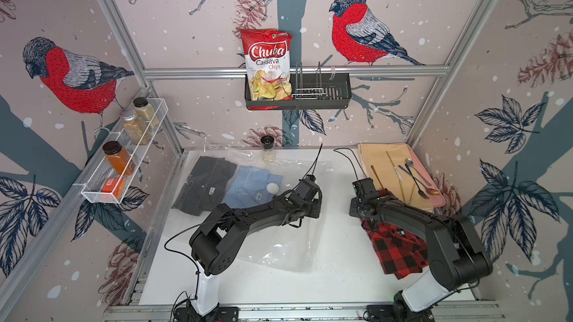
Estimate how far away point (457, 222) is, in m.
0.495
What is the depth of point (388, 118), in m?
1.192
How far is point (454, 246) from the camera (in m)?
0.470
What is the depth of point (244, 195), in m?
1.017
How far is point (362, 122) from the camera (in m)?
1.200
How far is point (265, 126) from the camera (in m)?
1.212
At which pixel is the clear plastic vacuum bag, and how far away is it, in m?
(243, 178), 1.053 m
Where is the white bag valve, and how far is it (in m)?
(271, 187), 1.043 m
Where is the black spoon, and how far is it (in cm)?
(421, 194), 105.0 cm
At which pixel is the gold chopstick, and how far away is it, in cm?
(400, 179), 109.3 cm
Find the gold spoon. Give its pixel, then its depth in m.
(373, 170), 1.140 m
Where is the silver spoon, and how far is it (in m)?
(409, 162), 1.157 m
